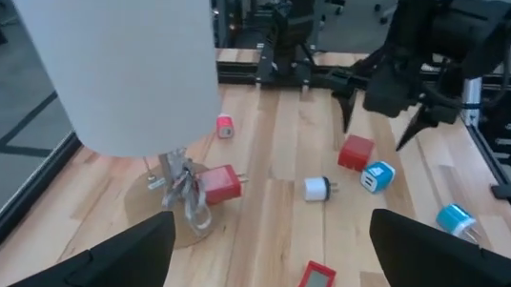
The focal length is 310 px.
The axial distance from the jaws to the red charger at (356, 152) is 396 mm.
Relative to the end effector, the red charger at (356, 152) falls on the right.
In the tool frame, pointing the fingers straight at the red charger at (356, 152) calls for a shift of 166 mm to the right and 91 mm down.
